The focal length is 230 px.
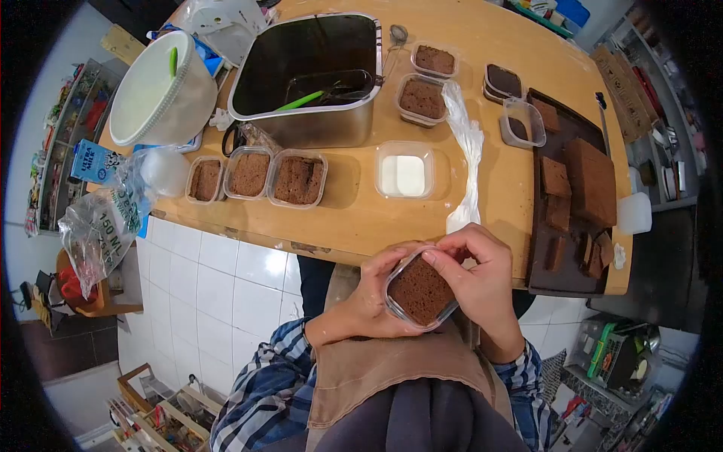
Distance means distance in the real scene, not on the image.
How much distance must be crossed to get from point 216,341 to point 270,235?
1.256 m

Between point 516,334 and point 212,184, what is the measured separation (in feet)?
1.514

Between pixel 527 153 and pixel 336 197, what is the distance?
326 millimetres

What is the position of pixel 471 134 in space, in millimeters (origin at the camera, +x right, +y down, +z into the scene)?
(142, -120, 258)

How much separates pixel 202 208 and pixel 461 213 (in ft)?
1.352

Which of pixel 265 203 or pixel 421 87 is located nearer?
pixel 421 87

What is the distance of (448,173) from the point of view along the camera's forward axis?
312 mm

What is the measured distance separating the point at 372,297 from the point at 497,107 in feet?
1.196

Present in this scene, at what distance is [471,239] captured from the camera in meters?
0.193

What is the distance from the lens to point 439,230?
1.027 ft

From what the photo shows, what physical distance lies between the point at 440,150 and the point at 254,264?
106.4 centimetres

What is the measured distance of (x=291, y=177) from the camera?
0.957 ft

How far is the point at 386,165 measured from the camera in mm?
315

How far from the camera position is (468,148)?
0.262m

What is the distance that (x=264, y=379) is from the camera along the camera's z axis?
0.224m

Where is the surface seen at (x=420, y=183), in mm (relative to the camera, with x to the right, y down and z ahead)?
(81, -62, 311)

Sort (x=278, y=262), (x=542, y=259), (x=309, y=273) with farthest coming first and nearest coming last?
1. (x=278, y=262)
2. (x=309, y=273)
3. (x=542, y=259)

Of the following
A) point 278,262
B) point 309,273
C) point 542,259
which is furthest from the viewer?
point 278,262

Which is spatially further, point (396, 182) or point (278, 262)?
point (278, 262)

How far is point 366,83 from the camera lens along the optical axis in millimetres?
320

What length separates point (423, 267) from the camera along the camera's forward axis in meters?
0.232

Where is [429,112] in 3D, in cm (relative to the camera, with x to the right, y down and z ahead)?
(9.3, -15.9, 28.1)
